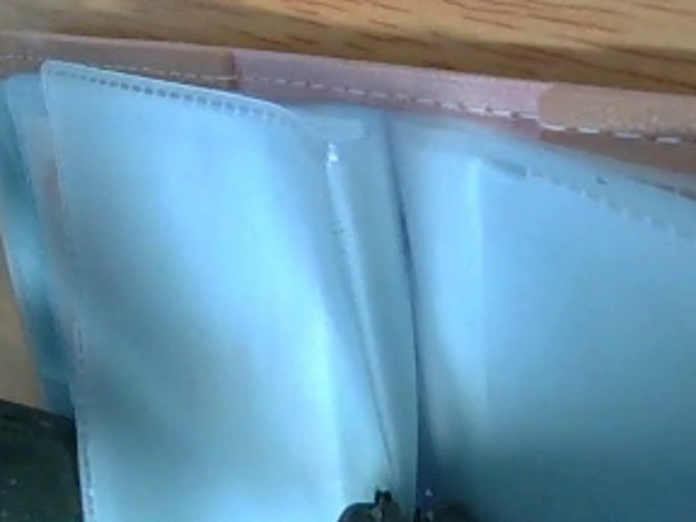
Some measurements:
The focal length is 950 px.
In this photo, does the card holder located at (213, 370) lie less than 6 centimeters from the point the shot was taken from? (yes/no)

No

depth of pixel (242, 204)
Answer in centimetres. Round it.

~9 centimeters

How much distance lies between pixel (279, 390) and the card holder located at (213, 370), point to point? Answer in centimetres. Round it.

~1 centimeter

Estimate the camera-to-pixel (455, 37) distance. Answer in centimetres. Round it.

~8 centimeters

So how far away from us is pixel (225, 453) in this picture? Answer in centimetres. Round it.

~11 centimeters

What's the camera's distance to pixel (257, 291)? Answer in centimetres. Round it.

~10 centimeters

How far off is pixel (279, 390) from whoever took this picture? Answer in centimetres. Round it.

~10 centimeters

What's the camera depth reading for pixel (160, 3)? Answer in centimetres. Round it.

~11 centimeters

